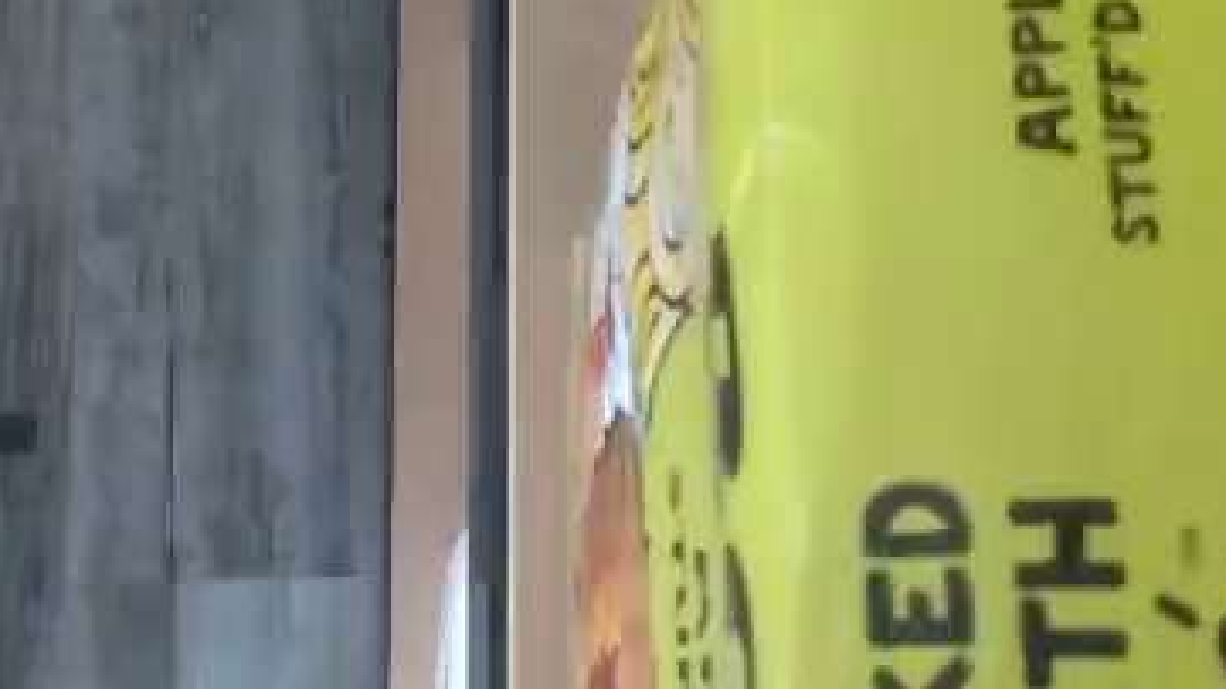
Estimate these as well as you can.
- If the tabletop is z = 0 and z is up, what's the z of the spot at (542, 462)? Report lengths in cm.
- 0.0 centimetres
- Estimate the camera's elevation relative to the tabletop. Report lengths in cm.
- 28.5 centimetres
